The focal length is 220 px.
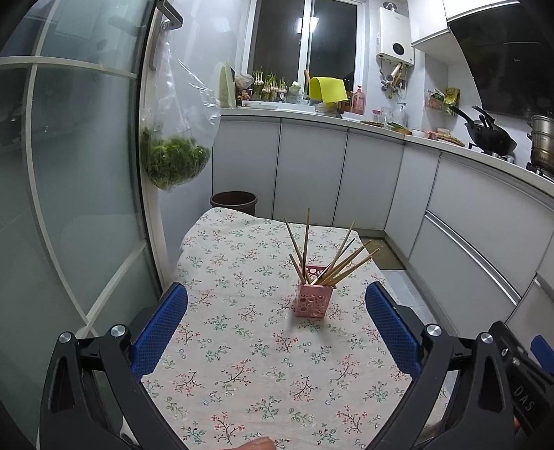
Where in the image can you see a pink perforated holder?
(313,300)

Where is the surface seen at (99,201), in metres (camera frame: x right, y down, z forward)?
(-0.298, -0.039, 0.278)

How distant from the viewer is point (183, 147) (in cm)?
39.0

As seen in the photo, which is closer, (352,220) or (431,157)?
(431,157)

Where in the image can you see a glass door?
(64,187)

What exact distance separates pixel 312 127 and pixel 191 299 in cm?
108.8

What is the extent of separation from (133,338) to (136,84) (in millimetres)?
454

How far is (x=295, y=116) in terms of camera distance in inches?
44.43

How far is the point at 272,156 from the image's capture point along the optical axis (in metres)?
1.24

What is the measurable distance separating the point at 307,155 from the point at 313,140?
0.334 ft

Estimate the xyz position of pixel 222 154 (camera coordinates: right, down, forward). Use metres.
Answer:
(-0.325, -0.420, 1.239)

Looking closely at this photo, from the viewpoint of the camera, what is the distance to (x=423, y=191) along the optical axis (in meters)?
0.99

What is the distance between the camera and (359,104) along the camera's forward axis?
1558 mm

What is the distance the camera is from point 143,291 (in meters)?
0.43

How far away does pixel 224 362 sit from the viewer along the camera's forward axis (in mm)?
337

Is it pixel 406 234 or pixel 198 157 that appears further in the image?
pixel 406 234

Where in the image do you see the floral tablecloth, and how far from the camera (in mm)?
[242, 347], 374 mm

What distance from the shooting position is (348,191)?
1329 mm

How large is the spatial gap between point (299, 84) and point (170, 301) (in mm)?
1912

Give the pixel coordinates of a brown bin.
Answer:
(234, 201)

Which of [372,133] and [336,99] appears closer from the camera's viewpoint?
[372,133]
